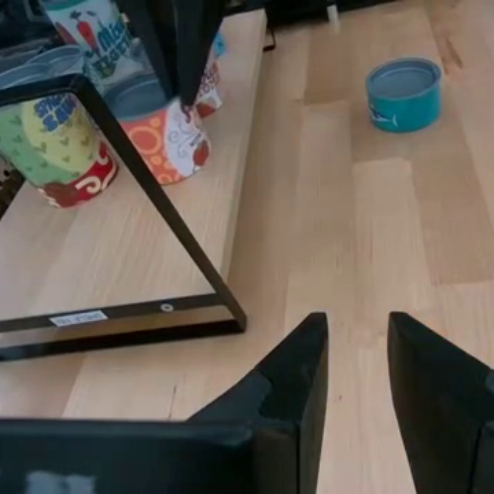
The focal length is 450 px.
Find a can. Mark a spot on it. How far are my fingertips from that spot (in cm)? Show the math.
Where the fingertips would meet: at (355, 329), depth ≈ 11.0 cm
Can: at (162, 125), depth ≈ 30.6 cm
Ahead = object depth − fingertip depth = 30.6 − 11.0 = 19.6 cm
Right of the fingertips ≈ -11.5 cm
Down from the fingertips ≈ -10.6 cm
Distance = √(ahead² + right² + down²) = √(19.6² + (-11.5)² + (-10.6)²) = 25.1 cm
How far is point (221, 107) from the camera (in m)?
0.389
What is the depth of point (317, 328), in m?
0.095
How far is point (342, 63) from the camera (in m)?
0.484
